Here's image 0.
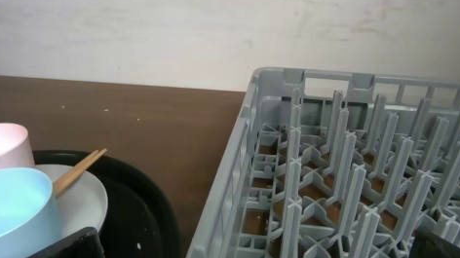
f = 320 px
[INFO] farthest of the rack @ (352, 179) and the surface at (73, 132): surface at (73, 132)
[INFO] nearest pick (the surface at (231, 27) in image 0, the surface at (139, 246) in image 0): surface at (139, 246) in image 0
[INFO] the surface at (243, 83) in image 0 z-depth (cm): 63
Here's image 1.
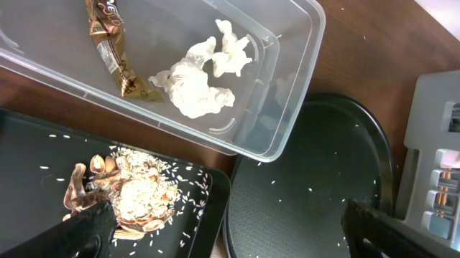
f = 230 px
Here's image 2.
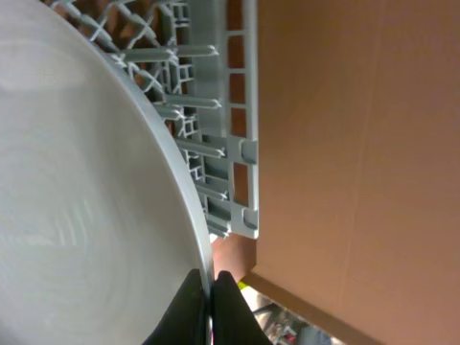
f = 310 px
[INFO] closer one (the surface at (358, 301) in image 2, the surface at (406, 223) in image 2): surface at (406, 223) in image 2
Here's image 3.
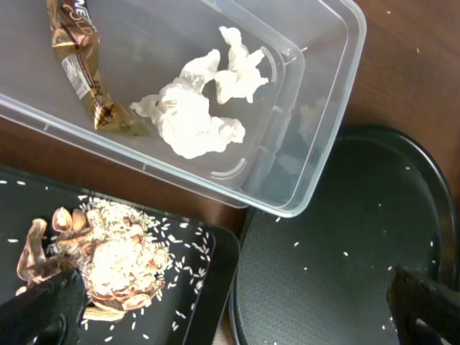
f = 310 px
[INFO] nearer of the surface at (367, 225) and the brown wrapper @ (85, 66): brown wrapper @ (85, 66)
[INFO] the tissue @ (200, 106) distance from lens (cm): 26
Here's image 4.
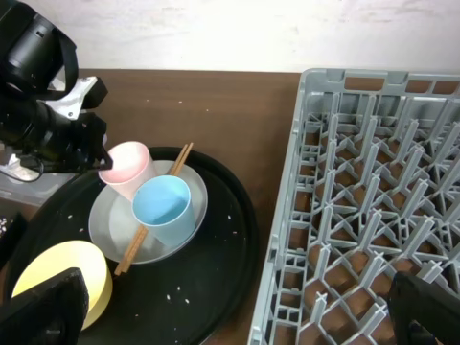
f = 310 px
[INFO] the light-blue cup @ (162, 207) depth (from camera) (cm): 44
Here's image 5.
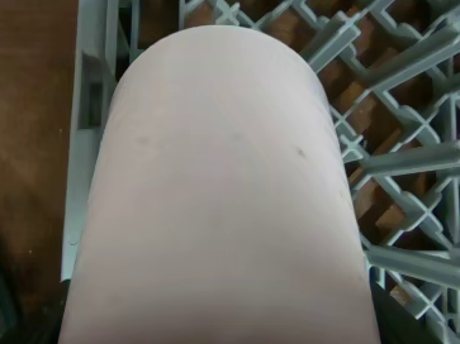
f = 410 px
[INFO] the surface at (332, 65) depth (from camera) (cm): 27
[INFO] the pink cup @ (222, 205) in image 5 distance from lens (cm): 7
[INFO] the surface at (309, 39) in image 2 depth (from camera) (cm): 40
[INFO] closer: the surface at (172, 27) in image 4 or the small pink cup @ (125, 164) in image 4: small pink cup @ (125, 164) in image 4
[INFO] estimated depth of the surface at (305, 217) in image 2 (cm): 51
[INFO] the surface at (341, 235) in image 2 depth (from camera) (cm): 49
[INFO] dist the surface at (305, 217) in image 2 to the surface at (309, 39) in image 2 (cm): 27
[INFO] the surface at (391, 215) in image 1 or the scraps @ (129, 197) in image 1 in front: scraps @ (129, 197) in image 1
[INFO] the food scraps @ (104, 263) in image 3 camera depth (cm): 27
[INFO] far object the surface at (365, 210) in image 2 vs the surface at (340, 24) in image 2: surface at (365, 210) in image 2
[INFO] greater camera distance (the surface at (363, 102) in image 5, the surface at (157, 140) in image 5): surface at (363, 102) in image 5
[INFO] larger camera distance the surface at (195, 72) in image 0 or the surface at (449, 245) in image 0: surface at (195, 72) in image 0
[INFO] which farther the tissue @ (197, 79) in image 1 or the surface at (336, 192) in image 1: surface at (336, 192) in image 1
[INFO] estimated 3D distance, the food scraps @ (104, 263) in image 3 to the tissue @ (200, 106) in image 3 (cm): 16
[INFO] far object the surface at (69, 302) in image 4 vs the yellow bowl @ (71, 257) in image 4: yellow bowl @ (71, 257) in image 4
